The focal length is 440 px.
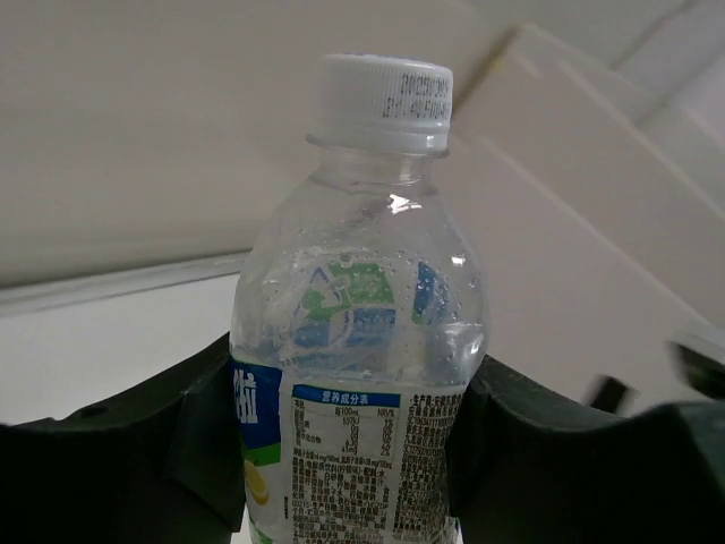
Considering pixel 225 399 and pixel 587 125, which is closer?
pixel 225 399

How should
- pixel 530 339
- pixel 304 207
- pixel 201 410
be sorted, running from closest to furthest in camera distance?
1. pixel 201 410
2. pixel 304 207
3. pixel 530 339

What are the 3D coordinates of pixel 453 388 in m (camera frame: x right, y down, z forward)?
(0.018, 0.023, 0.091)

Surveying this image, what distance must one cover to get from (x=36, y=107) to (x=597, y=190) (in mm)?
752

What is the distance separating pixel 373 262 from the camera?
0.314 feet

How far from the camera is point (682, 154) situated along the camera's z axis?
5.286 ft

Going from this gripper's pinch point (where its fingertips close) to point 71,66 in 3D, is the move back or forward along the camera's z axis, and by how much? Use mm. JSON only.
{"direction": "forward", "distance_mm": 251}

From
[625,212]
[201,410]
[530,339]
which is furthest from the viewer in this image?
[530,339]

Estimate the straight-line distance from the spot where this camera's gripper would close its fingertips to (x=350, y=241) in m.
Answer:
0.06

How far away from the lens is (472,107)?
830 millimetres

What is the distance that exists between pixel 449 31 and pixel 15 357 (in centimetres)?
71.9

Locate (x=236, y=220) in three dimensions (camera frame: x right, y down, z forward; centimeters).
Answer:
(-21.7, -9.7, 74.1)

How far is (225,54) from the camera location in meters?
0.47

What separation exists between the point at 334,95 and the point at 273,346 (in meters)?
0.06

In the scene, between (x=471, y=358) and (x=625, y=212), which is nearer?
(x=471, y=358)

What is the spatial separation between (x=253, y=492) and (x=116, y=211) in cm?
57.9

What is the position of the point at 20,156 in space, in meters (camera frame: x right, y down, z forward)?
(-0.350, -0.123, 0.445)

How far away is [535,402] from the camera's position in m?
0.08

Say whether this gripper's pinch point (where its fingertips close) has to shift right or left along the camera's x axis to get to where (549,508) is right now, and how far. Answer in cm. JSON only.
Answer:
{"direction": "right", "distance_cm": 3.0}

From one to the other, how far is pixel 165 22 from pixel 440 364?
45.9cm

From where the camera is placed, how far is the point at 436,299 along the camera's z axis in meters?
0.09

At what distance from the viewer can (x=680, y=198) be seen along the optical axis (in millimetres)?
654

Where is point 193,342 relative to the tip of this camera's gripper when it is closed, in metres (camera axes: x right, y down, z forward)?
(-0.253, 0.080, 0.514)

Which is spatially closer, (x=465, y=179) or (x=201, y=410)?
(x=201, y=410)

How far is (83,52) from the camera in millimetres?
396

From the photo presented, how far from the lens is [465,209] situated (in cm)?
85.3

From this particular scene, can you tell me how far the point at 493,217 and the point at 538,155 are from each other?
13.0cm
